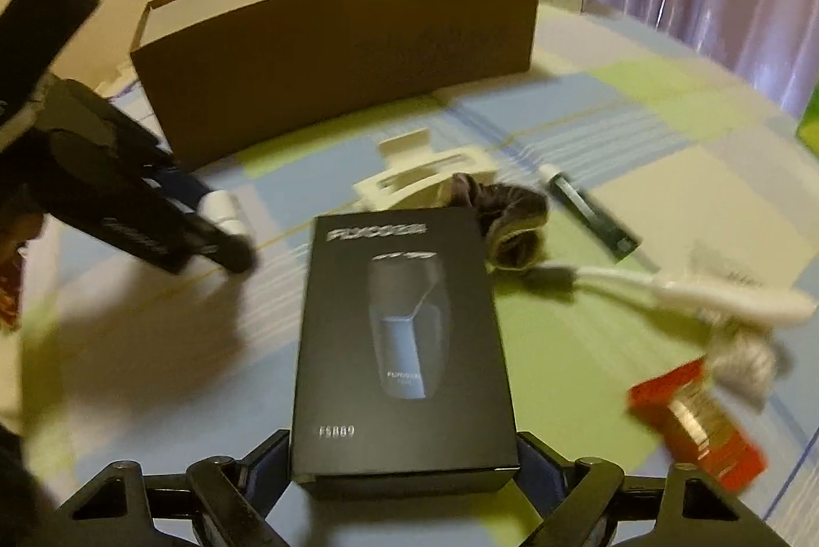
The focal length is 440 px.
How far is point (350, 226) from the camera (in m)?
0.16
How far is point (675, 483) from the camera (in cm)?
7.2
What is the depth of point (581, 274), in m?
0.21
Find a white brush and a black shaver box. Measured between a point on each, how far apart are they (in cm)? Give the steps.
White brush: at (761, 306), depth ≈ 15.9 cm
Black shaver box: at (403, 398), depth ≈ 12.5 cm
Offset in the image plane ≈ 18.0 cm
Depth offset = 15.9 - 12.5 = 3.4 cm
Distance = √(offset in the image plane² + depth offset²) = √(18.0² + 3.4²) = 18.3 cm
